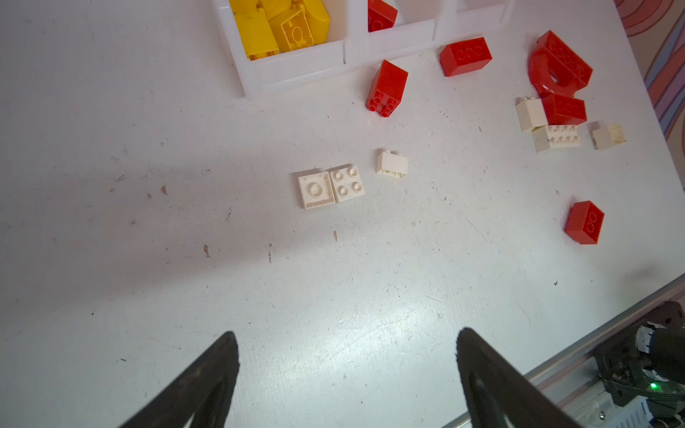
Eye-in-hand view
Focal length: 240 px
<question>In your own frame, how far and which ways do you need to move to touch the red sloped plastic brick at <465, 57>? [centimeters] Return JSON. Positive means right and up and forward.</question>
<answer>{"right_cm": 16.2, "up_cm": 11.4, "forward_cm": 30.0}</answer>
